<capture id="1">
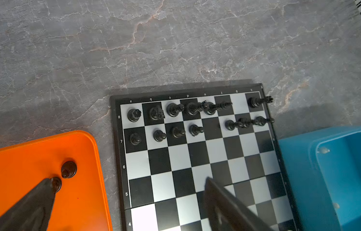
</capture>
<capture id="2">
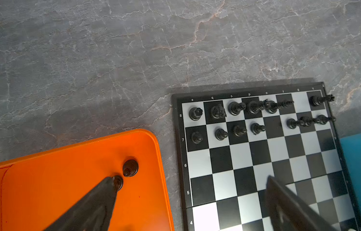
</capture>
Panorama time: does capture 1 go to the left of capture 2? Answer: No
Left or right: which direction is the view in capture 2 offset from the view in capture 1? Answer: Left
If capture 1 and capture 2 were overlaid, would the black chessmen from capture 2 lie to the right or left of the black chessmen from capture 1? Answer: Right
